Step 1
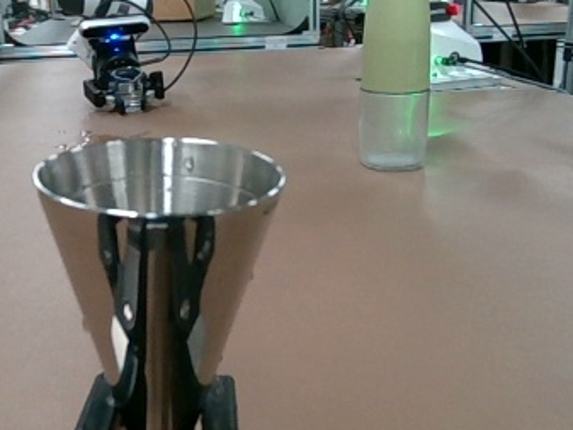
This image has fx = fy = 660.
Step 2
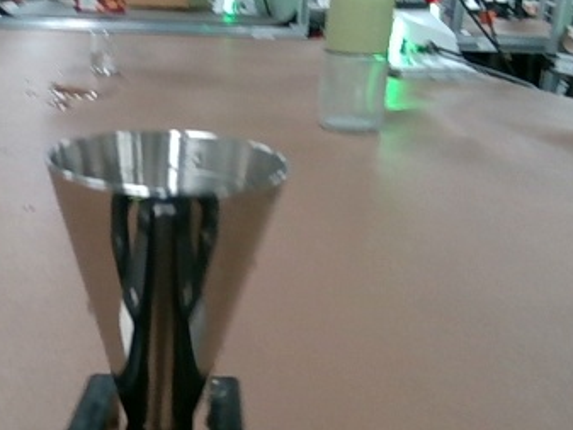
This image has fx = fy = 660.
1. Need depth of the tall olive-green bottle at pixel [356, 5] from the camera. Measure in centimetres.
67.0
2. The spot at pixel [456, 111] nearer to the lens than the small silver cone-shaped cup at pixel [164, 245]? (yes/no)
No.
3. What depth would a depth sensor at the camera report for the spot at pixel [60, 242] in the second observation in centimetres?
37.5
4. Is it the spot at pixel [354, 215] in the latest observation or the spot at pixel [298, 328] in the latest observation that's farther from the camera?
spot at pixel [354, 215] in the latest observation
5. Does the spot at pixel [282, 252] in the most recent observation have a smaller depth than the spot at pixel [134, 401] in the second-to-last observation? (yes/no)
No.
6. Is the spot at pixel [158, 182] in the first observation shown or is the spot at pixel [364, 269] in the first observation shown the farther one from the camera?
spot at pixel [364, 269] in the first observation shown
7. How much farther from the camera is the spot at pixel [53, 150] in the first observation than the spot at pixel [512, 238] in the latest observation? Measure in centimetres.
36.9
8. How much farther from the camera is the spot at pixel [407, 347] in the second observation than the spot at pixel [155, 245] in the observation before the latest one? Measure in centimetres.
19.2
